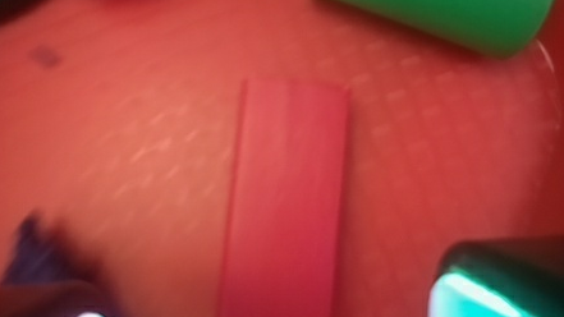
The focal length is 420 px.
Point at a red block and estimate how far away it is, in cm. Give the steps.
Pixel: (292, 136)
Opposite edges: (223, 263), (334, 273)
Span in the image = √((334 - 223)² + (273 - 263)²) = 111 px
Real span ≈ 2.9 cm
Depth = focal length · real span / span in the image = 420 · 2.9 / 111 = 11.0 cm
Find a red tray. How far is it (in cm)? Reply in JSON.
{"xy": [92, 116], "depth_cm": 12.7}
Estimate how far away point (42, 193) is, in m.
0.124
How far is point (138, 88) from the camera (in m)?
0.129
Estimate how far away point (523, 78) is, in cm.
12.9
